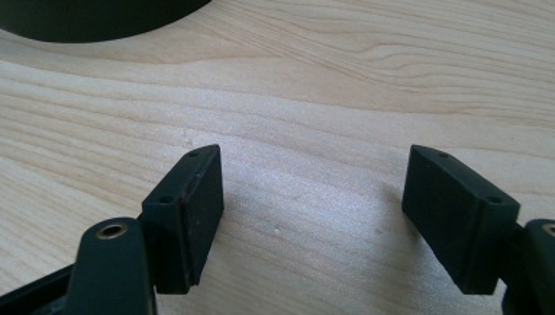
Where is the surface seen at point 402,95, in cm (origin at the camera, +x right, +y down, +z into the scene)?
(5.1, -2.5, 12.7)

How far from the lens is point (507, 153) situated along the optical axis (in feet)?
0.369

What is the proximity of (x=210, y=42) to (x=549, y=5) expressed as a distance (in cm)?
16.7

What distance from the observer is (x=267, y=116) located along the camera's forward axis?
0.406 ft

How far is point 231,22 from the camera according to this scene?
5.92 inches

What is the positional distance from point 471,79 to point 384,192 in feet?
0.222

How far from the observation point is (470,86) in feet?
0.419

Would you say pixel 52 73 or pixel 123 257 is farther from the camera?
pixel 52 73

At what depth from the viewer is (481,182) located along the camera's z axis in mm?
66

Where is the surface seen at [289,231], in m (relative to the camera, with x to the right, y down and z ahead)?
(0.004, 0.024, 0.102)

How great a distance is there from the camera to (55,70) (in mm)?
139

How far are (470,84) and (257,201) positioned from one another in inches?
3.96

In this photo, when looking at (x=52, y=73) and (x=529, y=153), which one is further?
(x=52, y=73)

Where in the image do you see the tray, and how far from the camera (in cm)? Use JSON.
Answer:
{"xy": [90, 15], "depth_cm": 13.5}

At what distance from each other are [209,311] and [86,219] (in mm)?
52

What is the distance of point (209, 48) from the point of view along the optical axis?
14.3 centimetres

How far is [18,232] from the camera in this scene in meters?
0.105

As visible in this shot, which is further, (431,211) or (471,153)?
(471,153)
